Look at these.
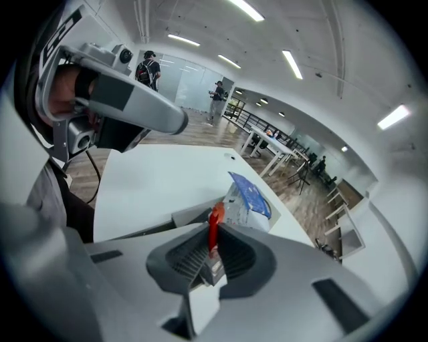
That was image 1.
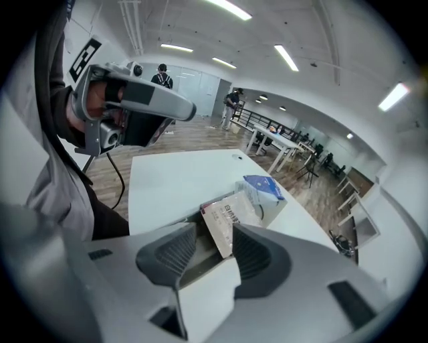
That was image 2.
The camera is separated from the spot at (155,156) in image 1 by 12 in.
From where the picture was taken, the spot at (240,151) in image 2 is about 24 in away.
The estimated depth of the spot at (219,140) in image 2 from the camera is 111 in.
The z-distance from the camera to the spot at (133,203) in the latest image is 8 in.
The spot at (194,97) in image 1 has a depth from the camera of 172 in.
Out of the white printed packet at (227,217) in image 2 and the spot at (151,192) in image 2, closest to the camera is the white printed packet at (227,217) in image 2.
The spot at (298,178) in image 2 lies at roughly 86 in from the camera.
